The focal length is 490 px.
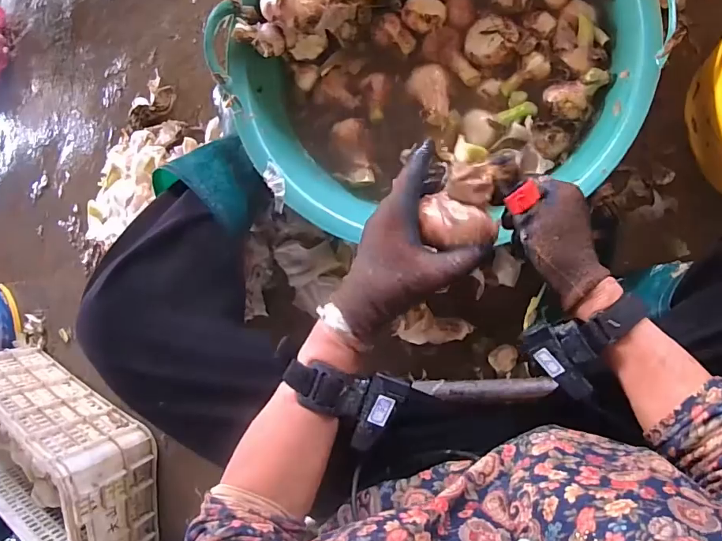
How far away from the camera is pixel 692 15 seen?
0.533 m

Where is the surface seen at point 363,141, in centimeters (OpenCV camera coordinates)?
(0.1, -16.6, 61.9)

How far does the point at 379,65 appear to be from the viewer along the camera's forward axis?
23.79 inches

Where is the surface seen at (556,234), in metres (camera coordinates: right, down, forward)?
(0.144, -0.025, 0.340)

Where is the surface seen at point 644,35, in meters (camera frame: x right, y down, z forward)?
(0.313, -0.266, 0.435)

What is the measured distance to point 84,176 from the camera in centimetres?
99.5

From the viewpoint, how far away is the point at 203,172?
58.2cm

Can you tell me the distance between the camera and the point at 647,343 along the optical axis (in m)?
0.313

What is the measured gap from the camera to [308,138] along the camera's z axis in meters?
0.646

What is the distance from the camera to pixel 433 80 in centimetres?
57.7

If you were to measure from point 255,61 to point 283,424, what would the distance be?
48.1 centimetres

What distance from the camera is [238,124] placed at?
1.970 ft

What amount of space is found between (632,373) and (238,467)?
0.308m

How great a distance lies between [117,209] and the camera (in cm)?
73.6

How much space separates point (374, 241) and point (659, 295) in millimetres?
288
